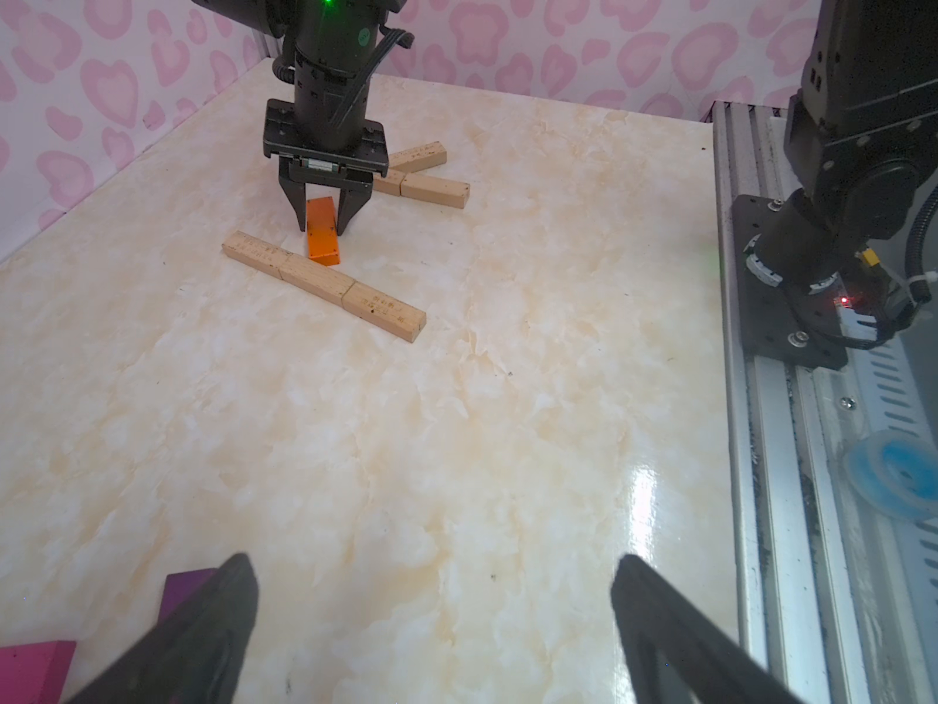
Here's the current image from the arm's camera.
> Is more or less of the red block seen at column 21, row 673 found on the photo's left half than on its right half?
more
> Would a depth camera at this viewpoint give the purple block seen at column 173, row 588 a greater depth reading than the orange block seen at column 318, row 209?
no
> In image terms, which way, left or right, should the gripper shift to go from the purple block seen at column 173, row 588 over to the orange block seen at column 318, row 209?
right
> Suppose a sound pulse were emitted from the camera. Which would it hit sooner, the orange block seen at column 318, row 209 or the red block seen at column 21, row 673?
the red block
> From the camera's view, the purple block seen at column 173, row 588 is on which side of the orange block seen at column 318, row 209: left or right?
left
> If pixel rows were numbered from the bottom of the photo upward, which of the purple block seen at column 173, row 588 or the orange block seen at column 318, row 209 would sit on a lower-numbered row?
the purple block
